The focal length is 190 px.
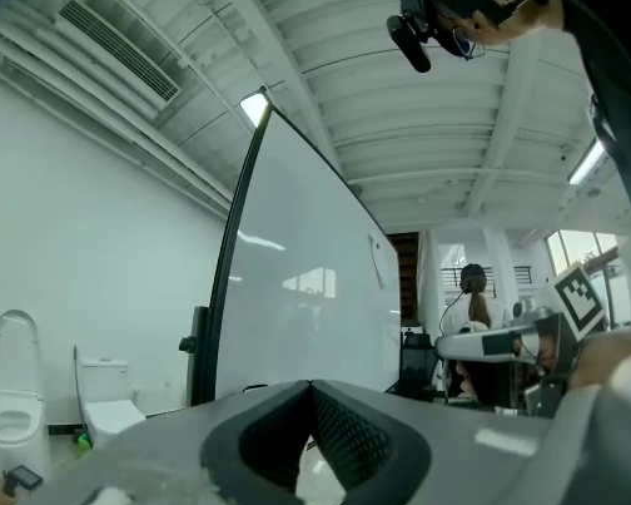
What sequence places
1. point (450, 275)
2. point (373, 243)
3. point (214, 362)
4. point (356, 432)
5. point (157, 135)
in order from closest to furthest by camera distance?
1. point (356, 432)
2. point (214, 362)
3. point (373, 243)
4. point (157, 135)
5. point (450, 275)

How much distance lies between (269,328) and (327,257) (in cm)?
27.6

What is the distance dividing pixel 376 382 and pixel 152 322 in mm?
1899

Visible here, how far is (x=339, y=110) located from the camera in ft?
4.758

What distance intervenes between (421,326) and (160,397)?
3525 mm

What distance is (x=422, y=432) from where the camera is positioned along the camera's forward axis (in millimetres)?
39

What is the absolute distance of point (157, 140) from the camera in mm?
1207

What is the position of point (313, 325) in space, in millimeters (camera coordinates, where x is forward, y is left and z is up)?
(435, 3, -176)

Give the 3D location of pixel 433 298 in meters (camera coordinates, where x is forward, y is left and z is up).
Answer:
(2.266, -1.590, -0.574)

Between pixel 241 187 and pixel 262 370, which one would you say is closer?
pixel 262 370

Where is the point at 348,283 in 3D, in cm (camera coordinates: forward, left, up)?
(61.7, -11.1, -10.3)

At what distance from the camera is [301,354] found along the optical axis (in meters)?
0.380

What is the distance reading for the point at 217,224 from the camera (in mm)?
2142

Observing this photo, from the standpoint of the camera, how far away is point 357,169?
198.0cm

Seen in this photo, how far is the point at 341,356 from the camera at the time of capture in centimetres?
51.0

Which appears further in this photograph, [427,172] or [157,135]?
[427,172]

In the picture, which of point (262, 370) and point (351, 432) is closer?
point (351, 432)

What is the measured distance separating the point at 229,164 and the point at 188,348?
7.386 feet

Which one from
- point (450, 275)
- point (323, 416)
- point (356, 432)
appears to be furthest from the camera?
point (450, 275)

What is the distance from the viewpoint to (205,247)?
6.451 feet

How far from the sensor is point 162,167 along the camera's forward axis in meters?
1.538

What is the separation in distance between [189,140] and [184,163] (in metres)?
0.425

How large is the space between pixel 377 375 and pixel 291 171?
2.858ft
